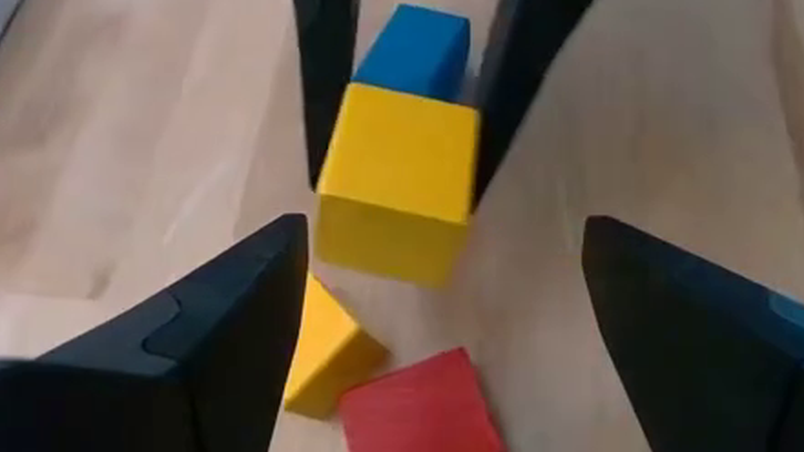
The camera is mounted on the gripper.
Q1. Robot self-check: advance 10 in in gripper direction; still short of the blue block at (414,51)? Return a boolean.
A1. False

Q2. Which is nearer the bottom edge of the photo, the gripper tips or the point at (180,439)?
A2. The point at (180,439) is closer to the bottom edge than the gripper tips.

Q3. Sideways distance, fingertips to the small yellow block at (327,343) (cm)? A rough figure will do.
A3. Should be 3 cm left.

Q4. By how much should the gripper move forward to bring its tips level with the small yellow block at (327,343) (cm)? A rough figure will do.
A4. Looks like 4 cm.

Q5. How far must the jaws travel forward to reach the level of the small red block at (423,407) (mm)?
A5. It's 25 mm.

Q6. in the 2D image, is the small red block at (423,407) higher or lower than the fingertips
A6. In the 2D image, the small red block at (423,407) appears lower than the fingertips.

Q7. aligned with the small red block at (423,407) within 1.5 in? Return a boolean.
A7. False

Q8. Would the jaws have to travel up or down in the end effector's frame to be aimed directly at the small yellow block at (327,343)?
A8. Move the gripper down.

